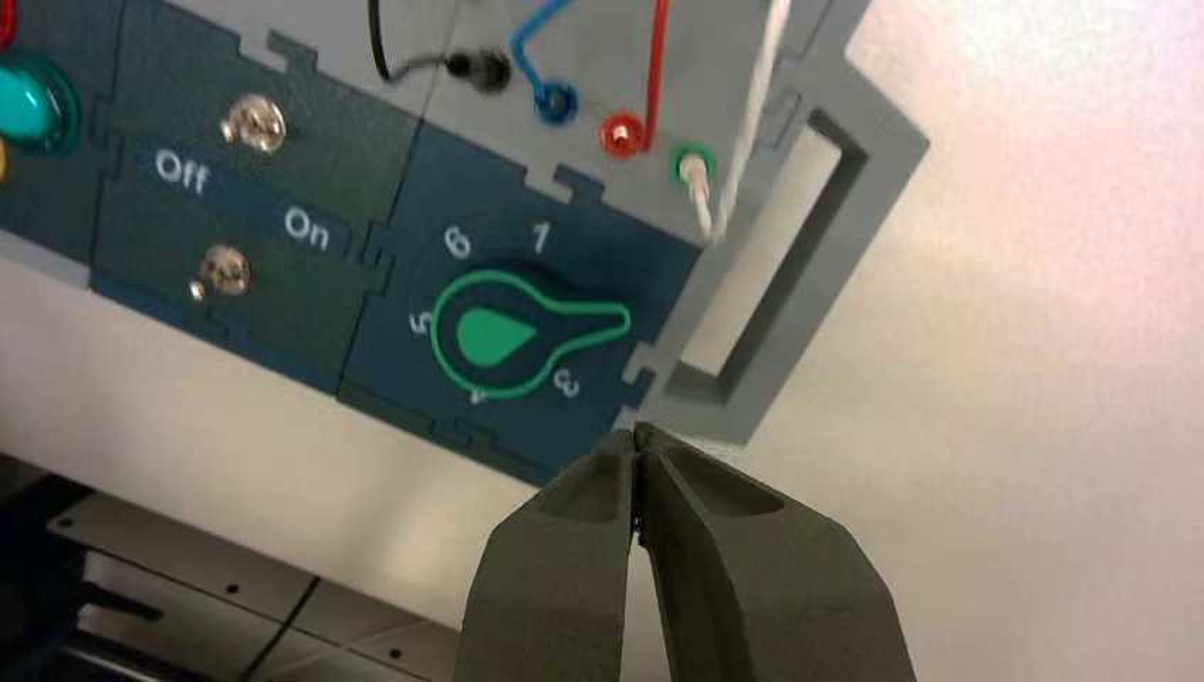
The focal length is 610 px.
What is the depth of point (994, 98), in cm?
24.7
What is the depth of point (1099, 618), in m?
0.325
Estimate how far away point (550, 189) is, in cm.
19.4
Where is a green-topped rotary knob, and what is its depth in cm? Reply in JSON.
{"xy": [491, 337], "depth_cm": 19.3}
